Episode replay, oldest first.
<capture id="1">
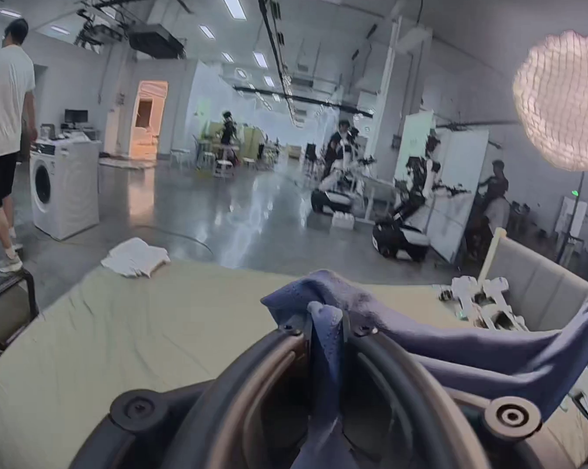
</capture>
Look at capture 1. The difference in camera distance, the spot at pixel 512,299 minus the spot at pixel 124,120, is -4.6 meters.
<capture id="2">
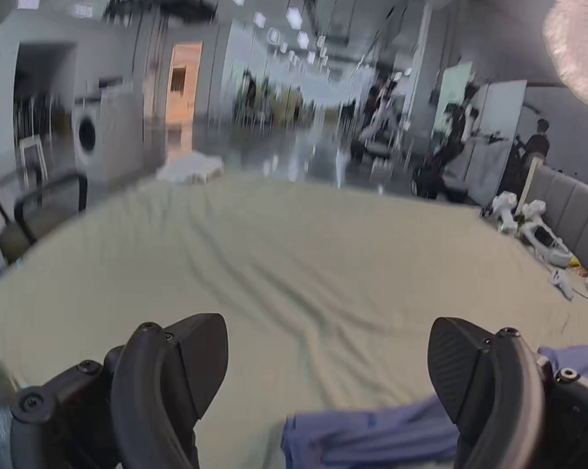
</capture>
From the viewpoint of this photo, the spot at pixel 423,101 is 4.7 meters away.
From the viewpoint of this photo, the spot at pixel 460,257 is 0.6 meters away.
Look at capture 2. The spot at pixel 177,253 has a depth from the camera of 0.5 meters.
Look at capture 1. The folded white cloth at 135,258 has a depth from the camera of 0.9 meters.
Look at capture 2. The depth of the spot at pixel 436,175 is 2.4 meters.
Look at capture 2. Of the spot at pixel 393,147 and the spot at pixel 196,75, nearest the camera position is the spot at pixel 393,147.
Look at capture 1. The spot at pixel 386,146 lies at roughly 5.4 meters from the camera.
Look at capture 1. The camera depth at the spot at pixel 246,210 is 3.6 meters.
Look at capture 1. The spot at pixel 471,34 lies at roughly 3.5 meters from the camera.
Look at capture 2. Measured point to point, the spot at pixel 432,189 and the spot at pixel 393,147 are 1.9 meters apart.
